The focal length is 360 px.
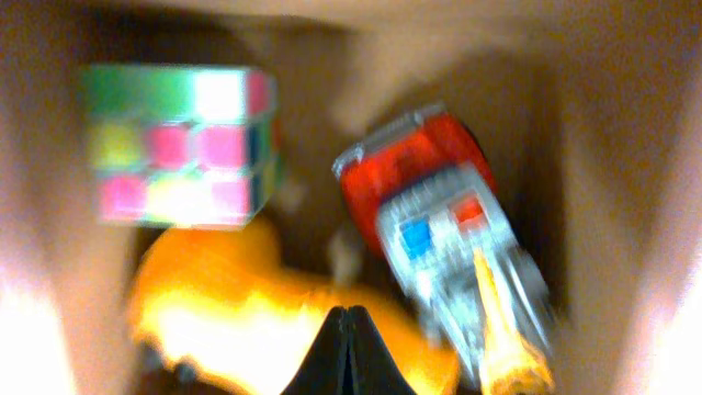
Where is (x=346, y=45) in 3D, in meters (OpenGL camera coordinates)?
(-0.003, 0.069, -0.160)

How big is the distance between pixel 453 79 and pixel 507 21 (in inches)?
1.20

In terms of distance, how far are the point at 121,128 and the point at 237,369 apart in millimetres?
92

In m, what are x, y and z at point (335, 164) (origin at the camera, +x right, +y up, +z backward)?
(-0.009, 0.017, -0.170)

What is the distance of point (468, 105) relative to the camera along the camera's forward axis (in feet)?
0.54

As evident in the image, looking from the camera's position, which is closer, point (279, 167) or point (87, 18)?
point (87, 18)

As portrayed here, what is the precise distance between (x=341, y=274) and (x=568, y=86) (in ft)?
0.44

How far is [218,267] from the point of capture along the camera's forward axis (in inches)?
5.12

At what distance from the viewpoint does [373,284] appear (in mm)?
188

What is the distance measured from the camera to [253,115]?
12.7 cm

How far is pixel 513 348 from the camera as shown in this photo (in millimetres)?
113

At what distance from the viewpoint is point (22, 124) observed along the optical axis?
9.9 centimetres

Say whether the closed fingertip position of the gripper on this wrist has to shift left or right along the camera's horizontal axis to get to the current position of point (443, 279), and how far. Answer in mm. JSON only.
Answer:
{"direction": "right", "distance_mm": 31}

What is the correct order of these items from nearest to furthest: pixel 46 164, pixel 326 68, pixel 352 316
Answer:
pixel 352 316 → pixel 46 164 → pixel 326 68

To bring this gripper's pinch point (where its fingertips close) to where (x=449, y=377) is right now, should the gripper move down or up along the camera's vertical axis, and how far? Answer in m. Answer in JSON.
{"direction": "down", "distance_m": 0.026}

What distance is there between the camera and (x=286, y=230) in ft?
0.60

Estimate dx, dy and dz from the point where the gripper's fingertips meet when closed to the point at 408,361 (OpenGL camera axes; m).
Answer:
(0.019, -0.020, -0.022)

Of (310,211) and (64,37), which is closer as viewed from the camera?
(64,37)

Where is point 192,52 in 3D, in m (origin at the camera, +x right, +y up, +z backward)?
(-0.073, 0.067, -0.162)

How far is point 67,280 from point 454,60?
171 millimetres

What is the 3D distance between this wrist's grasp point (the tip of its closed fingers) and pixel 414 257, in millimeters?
35

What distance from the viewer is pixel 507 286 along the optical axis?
4.43 inches

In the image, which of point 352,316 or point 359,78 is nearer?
point 352,316

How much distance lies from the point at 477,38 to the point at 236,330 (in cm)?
15.4

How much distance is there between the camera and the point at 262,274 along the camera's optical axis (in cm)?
13.5

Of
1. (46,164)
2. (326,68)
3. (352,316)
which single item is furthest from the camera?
(326,68)

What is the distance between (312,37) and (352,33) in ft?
0.06
